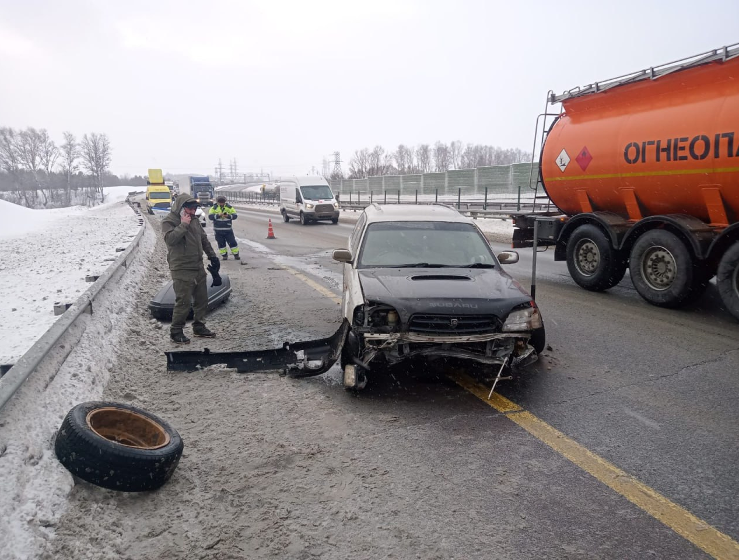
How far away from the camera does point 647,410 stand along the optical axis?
4.09m

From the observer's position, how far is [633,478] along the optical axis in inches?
125

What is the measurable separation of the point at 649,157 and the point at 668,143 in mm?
332

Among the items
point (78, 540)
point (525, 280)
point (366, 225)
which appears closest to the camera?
point (78, 540)

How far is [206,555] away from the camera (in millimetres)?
2529

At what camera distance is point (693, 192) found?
7.08 m

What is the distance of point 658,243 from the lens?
748 centimetres

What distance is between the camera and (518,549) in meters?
2.56

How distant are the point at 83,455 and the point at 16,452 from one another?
0.33 meters

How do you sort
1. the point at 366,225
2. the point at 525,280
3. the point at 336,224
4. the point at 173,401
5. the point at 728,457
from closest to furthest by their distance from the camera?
the point at 728,457, the point at 173,401, the point at 366,225, the point at 525,280, the point at 336,224

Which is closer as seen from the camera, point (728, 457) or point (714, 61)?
point (728, 457)

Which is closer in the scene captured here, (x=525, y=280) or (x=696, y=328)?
(x=696, y=328)

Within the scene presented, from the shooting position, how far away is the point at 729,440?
3.58 m

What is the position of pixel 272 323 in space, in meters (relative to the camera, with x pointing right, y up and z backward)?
(-1.33, -0.59, -6.91)

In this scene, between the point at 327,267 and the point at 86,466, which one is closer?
the point at 86,466

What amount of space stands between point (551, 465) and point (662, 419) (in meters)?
1.25

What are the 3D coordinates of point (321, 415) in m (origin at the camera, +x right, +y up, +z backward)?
(-0.39, -1.10, -4.11)

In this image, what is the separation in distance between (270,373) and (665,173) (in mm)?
6274

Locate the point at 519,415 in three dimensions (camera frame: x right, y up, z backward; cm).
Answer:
(120, -109, -405)

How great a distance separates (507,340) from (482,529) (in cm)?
197

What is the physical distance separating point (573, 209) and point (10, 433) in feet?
30.2

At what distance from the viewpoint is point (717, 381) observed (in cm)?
465

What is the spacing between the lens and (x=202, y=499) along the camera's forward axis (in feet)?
9.80
